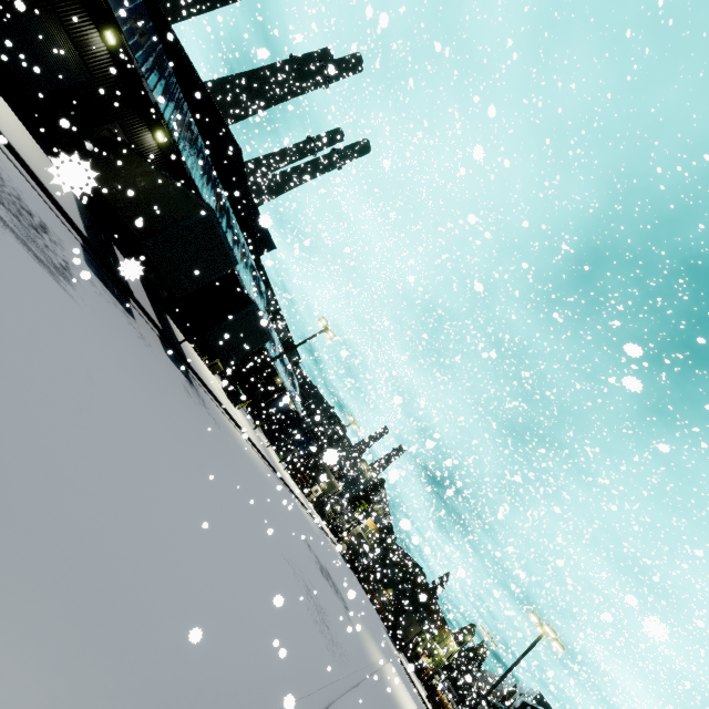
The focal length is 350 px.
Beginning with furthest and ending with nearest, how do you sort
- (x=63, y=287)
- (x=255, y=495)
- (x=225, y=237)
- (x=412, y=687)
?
(x=412, y=687) → (x=255, y=495) → (x=225, y=237) → (x=63, y=287)

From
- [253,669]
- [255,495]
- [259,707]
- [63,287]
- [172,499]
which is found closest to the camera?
[259,707]

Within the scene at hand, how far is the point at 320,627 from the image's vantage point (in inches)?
511

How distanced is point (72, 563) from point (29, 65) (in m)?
27.2

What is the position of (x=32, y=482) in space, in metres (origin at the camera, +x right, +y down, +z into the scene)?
(-3.54, 1.41, 3.90)

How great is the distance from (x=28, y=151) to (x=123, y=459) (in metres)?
12.8

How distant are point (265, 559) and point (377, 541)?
57.1m

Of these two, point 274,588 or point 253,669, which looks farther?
point 274,588

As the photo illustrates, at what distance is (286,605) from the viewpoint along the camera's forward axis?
34.3 feet

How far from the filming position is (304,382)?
57.8 metres

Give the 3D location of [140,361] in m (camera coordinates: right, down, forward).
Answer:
(-6.67, 0.22, 11.03)

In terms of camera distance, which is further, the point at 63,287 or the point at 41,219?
the point at 41,219

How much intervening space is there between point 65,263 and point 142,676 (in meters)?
10.2

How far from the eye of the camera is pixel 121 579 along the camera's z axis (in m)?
4.34

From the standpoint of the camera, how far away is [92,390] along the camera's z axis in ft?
21.9

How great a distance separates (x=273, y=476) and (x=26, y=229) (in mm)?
23371

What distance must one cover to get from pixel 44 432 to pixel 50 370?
1522 mm

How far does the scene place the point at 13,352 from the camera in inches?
197

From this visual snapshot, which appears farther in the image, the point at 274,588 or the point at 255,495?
the point at 255,495

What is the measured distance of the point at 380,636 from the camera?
3525 centimetres

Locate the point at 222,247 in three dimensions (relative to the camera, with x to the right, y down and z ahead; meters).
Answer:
(-5.34, -4.31, 14.29)

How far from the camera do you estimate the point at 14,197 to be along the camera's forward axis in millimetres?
8977

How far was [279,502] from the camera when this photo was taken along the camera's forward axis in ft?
74.6
